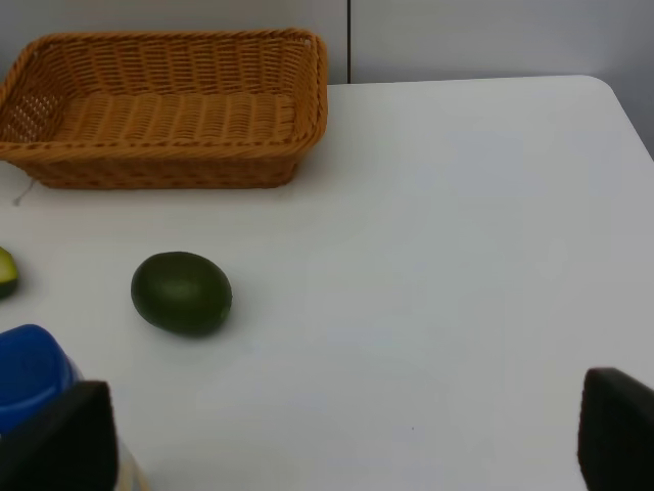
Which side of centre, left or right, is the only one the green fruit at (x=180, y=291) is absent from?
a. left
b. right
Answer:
b
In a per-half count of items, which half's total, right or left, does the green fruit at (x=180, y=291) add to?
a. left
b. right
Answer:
a
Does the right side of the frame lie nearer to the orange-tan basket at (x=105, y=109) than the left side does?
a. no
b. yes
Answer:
a
